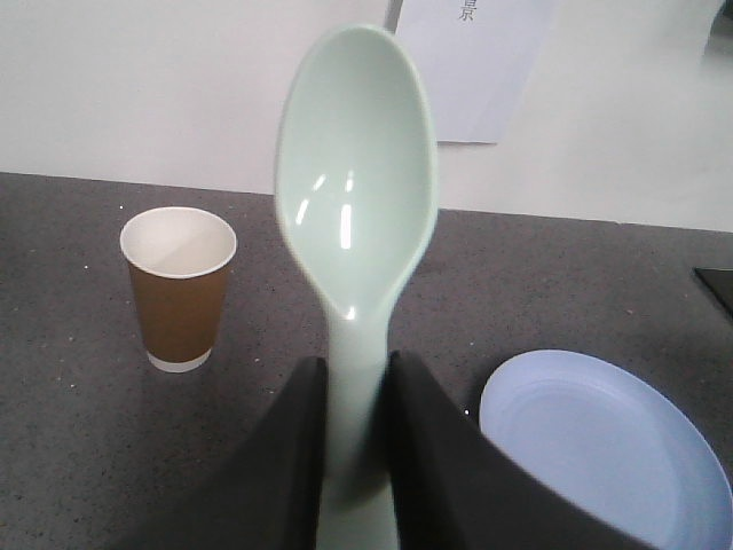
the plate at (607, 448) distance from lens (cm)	53
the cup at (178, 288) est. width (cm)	8
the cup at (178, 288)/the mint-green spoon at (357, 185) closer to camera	mint-green spoon
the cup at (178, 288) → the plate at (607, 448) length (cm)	41
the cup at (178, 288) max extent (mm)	143
